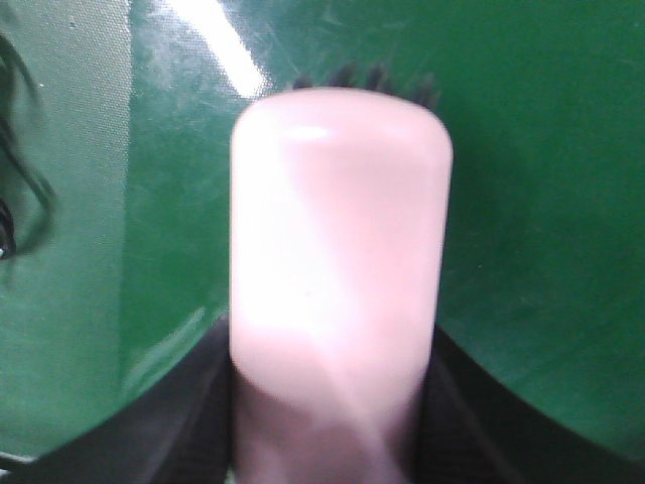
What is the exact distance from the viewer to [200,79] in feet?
0.68

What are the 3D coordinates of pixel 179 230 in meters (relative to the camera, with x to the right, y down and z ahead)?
(-0.065, 0.002, 0.229)

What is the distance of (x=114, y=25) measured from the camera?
204 mm

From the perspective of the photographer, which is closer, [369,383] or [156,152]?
[369,383]

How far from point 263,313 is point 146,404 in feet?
0.09

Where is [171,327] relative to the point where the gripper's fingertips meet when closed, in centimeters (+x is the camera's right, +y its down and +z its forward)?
(-7.4, 1.9, 12.5)

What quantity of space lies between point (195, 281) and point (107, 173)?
0.205ft

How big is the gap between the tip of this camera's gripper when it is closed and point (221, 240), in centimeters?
12.0

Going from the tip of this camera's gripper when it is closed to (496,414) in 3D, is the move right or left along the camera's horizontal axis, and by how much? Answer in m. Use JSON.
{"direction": "right", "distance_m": 0.027}

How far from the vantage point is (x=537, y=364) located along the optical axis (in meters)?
0.23

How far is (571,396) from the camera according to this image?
234 millimetres

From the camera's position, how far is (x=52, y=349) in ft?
0.84

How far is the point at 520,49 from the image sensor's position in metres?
0.19

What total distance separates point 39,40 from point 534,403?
0.27 meters

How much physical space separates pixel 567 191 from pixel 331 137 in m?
0.15

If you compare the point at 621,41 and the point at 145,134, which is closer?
the point at 621,41

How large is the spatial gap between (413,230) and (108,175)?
0.575 feet

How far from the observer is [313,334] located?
9.5 cm

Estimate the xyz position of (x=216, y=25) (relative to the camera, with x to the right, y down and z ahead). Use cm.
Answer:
(-4.2, -8.0, 20.0)

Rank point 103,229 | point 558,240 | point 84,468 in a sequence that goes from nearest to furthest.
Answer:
point 84,468 < point 558,240 < point 103,229

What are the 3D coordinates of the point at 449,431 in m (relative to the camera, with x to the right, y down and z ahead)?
(0.024, 0.038, 0.093)

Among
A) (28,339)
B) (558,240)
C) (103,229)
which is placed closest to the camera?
(558,240)

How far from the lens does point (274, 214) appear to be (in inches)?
3.60

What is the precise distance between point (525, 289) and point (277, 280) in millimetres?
160

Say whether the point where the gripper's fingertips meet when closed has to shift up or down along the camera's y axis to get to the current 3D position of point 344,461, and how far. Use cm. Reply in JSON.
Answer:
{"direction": "down", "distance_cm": 1.7}

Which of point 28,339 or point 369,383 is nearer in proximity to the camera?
point 369,383

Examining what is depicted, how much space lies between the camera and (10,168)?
0.23 metres
